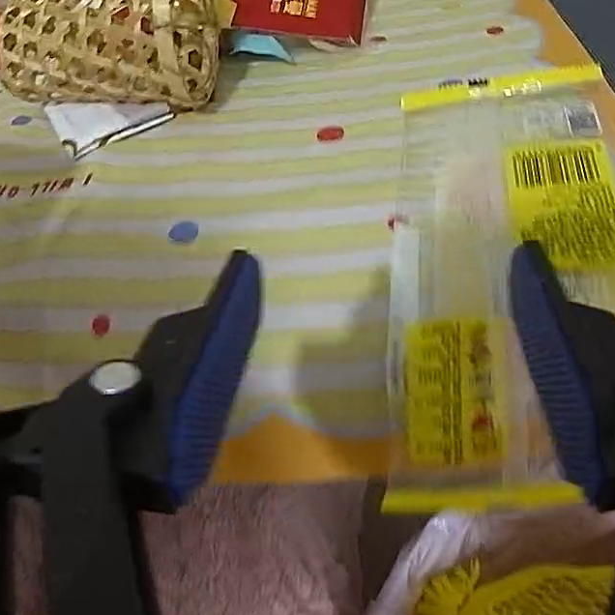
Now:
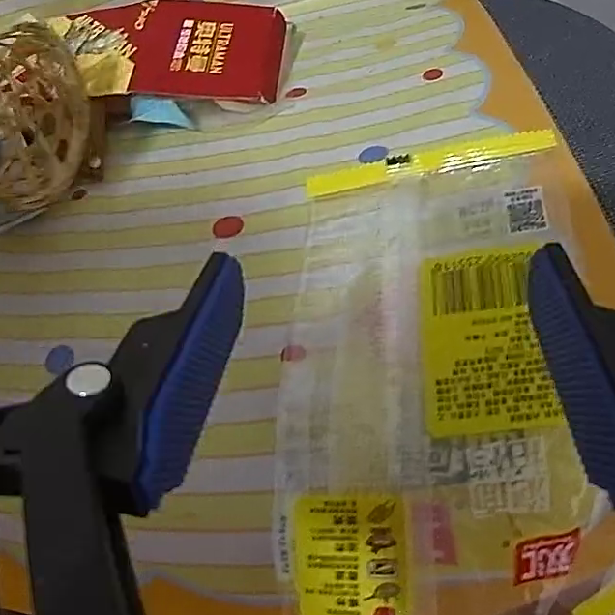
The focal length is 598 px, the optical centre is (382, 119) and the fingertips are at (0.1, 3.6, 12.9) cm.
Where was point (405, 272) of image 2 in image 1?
[489, 162]
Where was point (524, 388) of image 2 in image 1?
[589, 239]
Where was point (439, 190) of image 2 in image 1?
[513, 106]
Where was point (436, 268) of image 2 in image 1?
[516, 155]
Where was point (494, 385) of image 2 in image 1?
[566, 236]
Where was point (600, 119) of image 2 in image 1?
out of view
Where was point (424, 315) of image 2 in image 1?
[508, 190]
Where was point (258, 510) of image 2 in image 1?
[374, 340]
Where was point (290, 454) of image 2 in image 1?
[400, 295]
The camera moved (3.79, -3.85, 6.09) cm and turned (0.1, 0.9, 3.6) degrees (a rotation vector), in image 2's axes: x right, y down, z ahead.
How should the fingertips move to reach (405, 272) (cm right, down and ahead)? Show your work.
Same point in image 1: (489, 162)
Lens distortion: small
With the camera's turn undone = (489, 162) rotated by (-0.1, -0.9, -3.6) degrees = (482, 156)
Parallax in y = 156 - 272 = -116 px
Pixels from centre = 156 - 119 = 37 px
Depth = (focal length * move down - pixels from centre * move ahead) / parallax = (598 * (-3.85) - 37 * 6.09) / (-116) = (-2302.3 - 225.33) / (-116) = -2527.63 / (-116) = 21.8 cm
Right of the camera ≈ 0.9 cm
Down from the camera ≈ 5.7 cm
From the fingertips = (right, down, depth) - fingertips = (0.9, 5.7, 21.8) - (0.1, 3.6, 12.9) = (0.8, 2.1, 8.9) cm
Between the fingers? no
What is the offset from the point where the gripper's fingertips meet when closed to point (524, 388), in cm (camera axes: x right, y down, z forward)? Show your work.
Same point in image 1: (589, 239)
Lens distortion: too large to triangulate
Depth ≈ 16.4 cm
Right of the camera ≈ 4.3 cm
Down from the camera ≈ 8.1 cm
From the fingertips = (right, down, depth) - fingertips = (4.3, 8.1, 16.4) - (0.1, 3.6, 12.9) = (4.2, 4.5, 3.5) cm
Between the fingers? no
